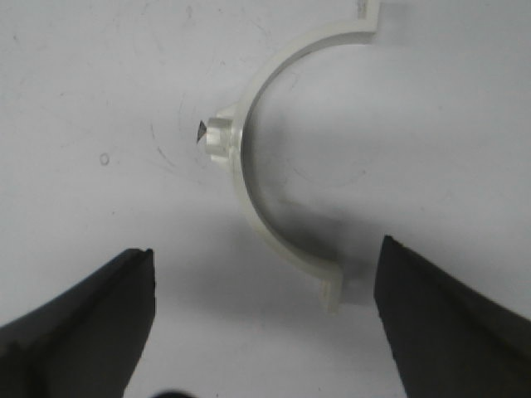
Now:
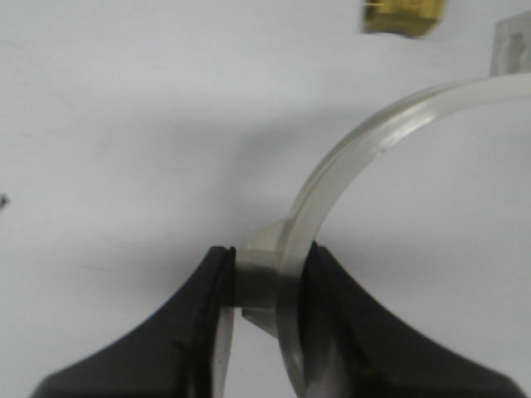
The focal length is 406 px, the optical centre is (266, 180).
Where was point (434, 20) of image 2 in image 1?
out of view
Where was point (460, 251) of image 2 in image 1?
out of view
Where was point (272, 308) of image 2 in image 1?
moved
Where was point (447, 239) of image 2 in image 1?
out of view
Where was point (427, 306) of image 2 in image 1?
out of view
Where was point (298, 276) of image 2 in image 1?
moved
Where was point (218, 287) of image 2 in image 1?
on the gripper
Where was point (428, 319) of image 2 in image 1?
out of view
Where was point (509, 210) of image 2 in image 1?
out of view
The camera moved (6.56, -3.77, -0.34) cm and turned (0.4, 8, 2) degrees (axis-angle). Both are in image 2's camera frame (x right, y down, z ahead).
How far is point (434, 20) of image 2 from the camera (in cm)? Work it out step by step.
Match in image 1: out of view, so can't triangulate
Depth by eye: about 20.0 cm
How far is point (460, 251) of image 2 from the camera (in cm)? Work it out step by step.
Match in image 1: out of view, so can't triangulate
Depth by eye: about 23.6 cm
